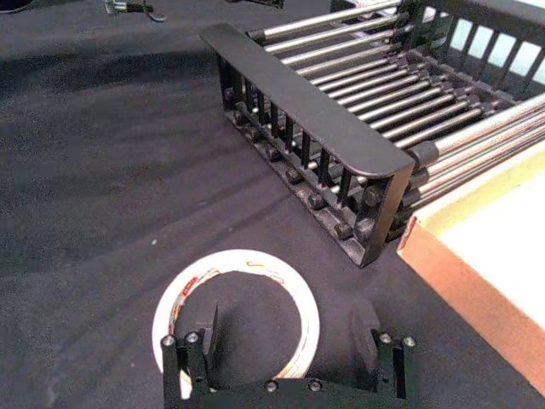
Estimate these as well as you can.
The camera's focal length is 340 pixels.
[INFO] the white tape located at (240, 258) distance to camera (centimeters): 21.9
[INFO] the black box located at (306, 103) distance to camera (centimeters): 19.4
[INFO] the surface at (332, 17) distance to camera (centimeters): 32.0
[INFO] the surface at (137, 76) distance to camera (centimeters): 41.6
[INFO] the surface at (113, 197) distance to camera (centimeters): 27.2
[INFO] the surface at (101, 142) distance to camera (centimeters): 32.2
